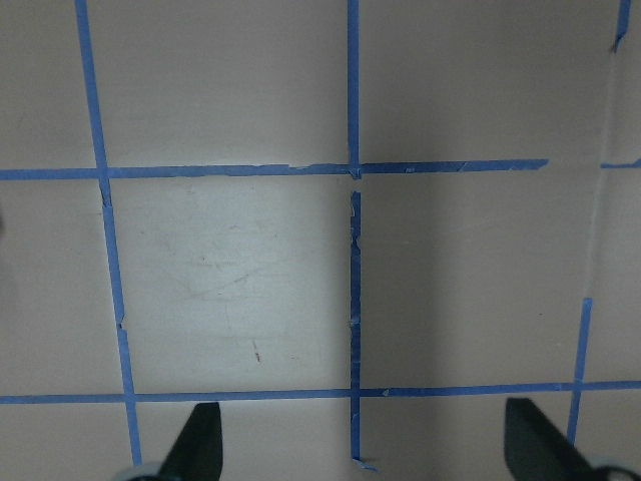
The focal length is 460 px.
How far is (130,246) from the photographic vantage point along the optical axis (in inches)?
18.07

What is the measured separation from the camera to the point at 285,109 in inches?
16.99

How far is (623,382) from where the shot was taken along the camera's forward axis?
0.504 m

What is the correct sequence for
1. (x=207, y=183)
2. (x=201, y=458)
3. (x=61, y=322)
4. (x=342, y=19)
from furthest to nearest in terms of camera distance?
(x=61, y=322) → (x=207, y=183) → (x=342, y=19) → (x=201, y=458)

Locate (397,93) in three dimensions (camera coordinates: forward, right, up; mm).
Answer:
(430, 68, 138)

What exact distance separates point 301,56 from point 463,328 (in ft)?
1.027

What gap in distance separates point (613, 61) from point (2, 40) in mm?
555

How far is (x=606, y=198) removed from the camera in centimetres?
45.6

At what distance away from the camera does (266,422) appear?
0.507m

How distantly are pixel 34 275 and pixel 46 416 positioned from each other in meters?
0.160

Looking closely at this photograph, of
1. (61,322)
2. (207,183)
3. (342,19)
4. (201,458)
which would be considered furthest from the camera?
(61,322)

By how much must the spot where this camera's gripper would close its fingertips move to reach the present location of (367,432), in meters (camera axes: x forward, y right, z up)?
(0.352, 0.036, -0.152)

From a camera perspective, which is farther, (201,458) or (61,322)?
(61,322)

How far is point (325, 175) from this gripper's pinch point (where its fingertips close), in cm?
31.1

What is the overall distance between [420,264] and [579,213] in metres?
0.164

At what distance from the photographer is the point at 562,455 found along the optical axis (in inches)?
4.36

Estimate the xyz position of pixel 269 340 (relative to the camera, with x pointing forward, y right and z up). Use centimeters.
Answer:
(48.5, -5.6, -10.2)

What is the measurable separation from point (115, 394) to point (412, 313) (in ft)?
1.071

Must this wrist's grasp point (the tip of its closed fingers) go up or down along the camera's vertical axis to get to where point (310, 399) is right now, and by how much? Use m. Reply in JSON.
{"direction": "down", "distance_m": 0.112}

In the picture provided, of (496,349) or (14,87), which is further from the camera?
(496,349)

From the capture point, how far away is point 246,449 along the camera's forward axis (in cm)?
51.4

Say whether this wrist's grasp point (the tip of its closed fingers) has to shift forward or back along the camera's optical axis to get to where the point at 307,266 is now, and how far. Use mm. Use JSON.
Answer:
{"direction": "forward", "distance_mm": 307}

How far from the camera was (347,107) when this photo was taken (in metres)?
0.432

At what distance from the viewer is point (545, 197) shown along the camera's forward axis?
1.492 feet

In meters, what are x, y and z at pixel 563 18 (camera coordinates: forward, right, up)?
(0.417, 0.216, 0.202)

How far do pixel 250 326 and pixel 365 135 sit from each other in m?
0.223
